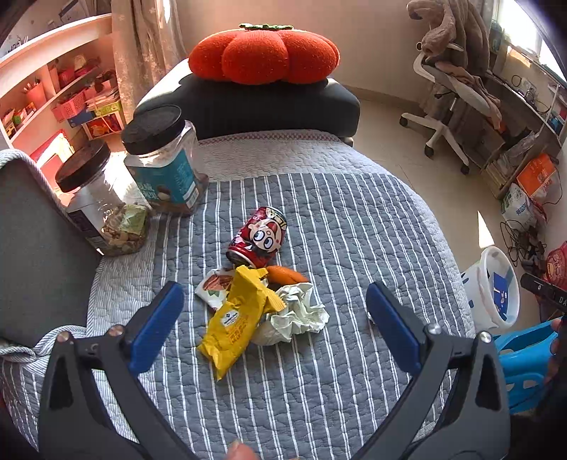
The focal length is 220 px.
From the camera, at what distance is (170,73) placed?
0.530 meters

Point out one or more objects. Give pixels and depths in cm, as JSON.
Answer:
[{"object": "tomato-shaped cushion", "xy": [264, 55], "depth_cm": 31.1}, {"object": "quilted striped sofa", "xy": [354, 219], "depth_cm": 35.3}]

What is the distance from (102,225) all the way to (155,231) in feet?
0.303

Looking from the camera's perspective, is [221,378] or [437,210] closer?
[221,378]

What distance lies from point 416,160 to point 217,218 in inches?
43.48

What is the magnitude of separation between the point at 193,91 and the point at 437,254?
612 mm

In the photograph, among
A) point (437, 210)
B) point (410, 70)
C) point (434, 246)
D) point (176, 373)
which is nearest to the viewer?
point (176, 373)

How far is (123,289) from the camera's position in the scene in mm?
261

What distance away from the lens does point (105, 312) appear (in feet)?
0.765

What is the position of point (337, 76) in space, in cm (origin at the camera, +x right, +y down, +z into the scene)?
(45.5, -103.2, 124.4)

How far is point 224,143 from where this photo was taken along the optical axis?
1.443 feet

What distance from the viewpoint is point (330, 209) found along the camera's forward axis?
360 mm

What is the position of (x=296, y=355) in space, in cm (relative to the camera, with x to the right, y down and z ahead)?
(2.9, 16.5, 23.3)

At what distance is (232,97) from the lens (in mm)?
413

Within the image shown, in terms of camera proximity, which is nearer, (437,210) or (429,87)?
(437,210)

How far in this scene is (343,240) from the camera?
0.331m

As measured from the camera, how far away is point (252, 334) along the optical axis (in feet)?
0.668

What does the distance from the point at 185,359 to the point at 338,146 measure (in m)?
0.498
